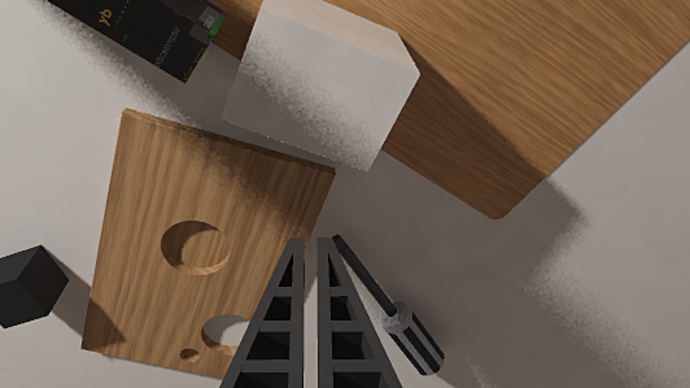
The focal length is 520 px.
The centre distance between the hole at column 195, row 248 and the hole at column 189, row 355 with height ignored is 109 millimeters.
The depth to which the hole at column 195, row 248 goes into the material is 8 millimeters.
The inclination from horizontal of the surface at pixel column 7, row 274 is 89 degrees.
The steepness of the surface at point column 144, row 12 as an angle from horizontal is 0 degrees.
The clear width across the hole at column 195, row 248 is 49 millimeters.
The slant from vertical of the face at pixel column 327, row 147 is 90 degrees.
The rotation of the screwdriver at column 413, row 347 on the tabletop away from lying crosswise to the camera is 59 degrees.
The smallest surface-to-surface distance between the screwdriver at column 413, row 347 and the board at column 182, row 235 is 14 millimeters.
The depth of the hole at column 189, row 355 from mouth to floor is 6 millimeters.
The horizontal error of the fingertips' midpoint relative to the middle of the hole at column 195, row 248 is 177 millimeters.
